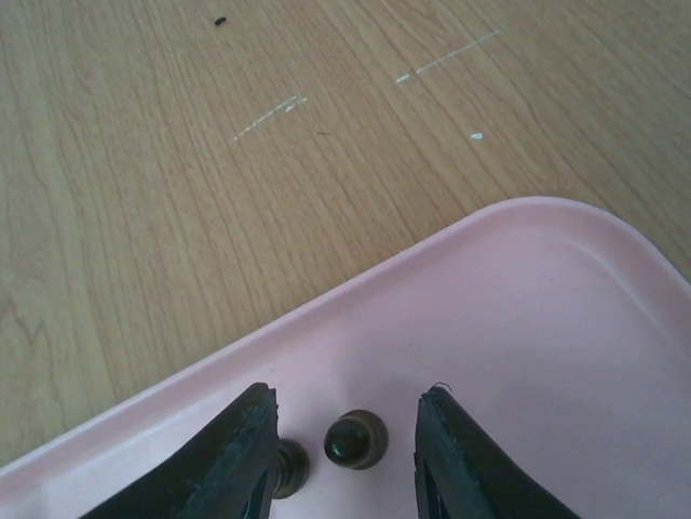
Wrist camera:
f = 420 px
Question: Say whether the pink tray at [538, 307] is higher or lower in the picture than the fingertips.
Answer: higher

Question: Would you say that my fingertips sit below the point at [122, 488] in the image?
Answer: no

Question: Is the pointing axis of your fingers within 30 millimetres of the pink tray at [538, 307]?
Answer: no

